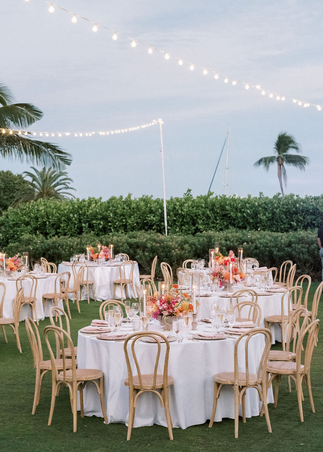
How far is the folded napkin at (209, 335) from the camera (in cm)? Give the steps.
Edges: (196, 334), (226, 336)
True span ~ 26.2 cm
Apparent span = sqrt((226 - 196)**2 + (336 - 334)**2) = 30 px
Focal length ~ 510 px
Distance = focal length * true span / apparent span = 510 * 26.2 / 30 = 445.4 cm
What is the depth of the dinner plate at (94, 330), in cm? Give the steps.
Edges: (80, 329), (110, 330)
True span ~ 29.2 cm
Apparent span = sqrt((110 - 80)**2 + (330 - 329)**2) = 30 px
Distance = focal length * true span / apparent span = 510 * 29.2 / 30 = 496.4 cm
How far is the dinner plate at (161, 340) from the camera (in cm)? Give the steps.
Edges: (139, 339), (176, 339)
True span ~ 32.5 cm
Apparent span = 176 - 139 = 37 px
Distance = focal length * true span / apparent span = 510 * 32.5 / 37 = 448.0 cm
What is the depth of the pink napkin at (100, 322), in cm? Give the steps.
Edges: (90, 323), (108, 325)
True span ~ 17.5 cm
Apparent span = sqrt((108 - 90)**2 + (325 - 323)**2) = 18 px
Distance = focal length * true span / apparent span = 510 * 17.5 / 18 = 495.8 cm
